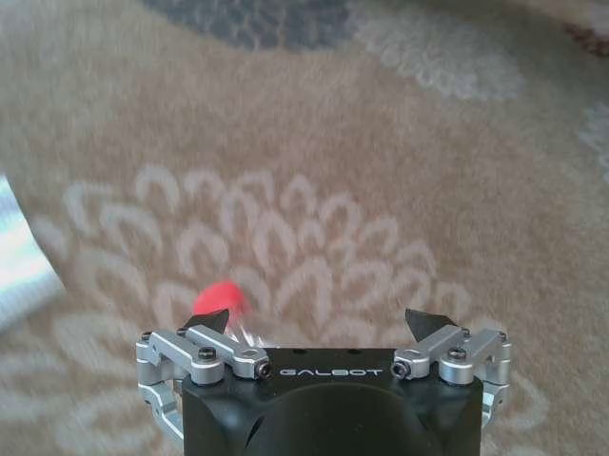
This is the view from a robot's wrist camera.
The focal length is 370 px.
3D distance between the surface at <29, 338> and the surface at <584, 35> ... 116 cm.
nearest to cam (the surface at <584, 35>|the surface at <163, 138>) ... The surface at <163, 138>.
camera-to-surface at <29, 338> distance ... 23 cm.
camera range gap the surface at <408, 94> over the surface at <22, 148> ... 21 cm.
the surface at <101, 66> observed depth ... 40 cm.
